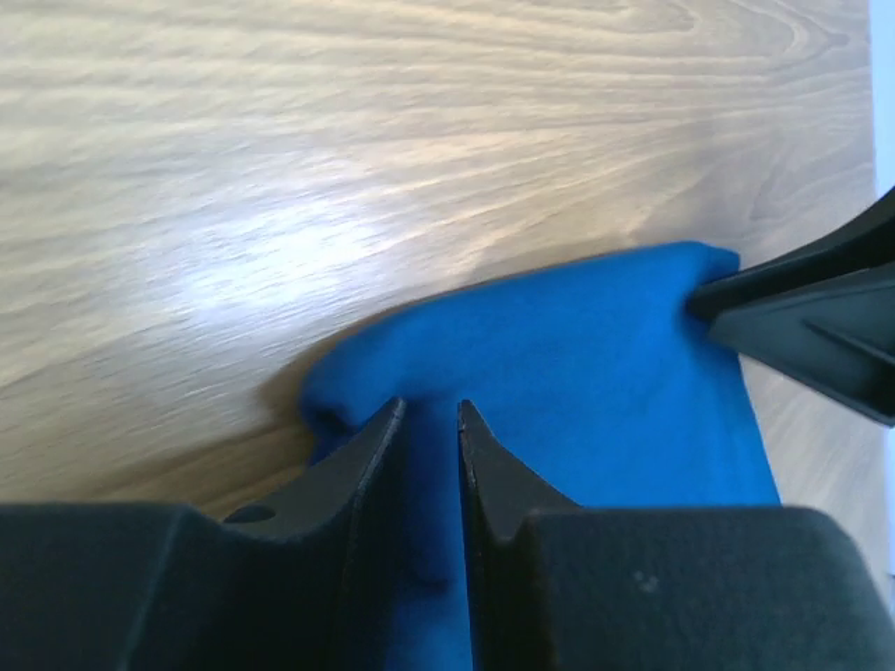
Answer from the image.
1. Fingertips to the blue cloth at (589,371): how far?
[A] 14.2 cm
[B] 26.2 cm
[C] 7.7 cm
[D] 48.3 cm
C
